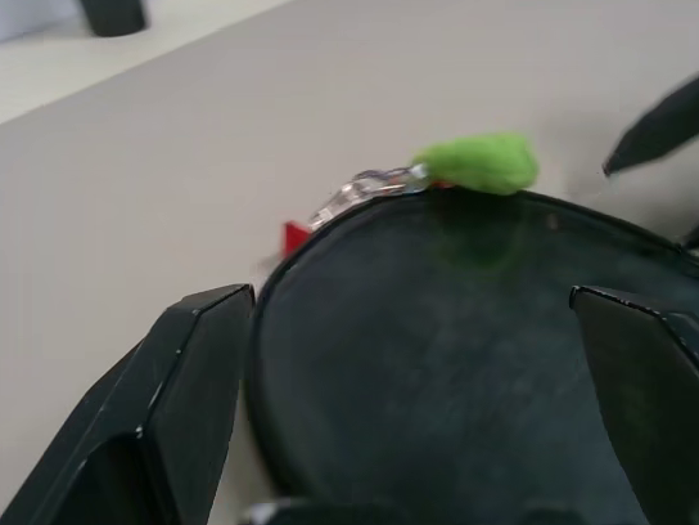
Which is closer to where the photo was taken from, the point at (x=131, y=17) or the point at (x=357, y=412)?
point at (x=357, y=412)

Determine whether the point at (x=296, y=461) is positioned farther from the camera than the point at (x=192, y=351). True or false?
True

Hey, which is nearer the camera, the point at (x=212, y=368) or the point at (x=362, y=395)?
point at (x=212, y=368)

How far off is the point at (x=612, y=322) from whoever took this picture? I need it in centimeters. A rough figure will do.
9

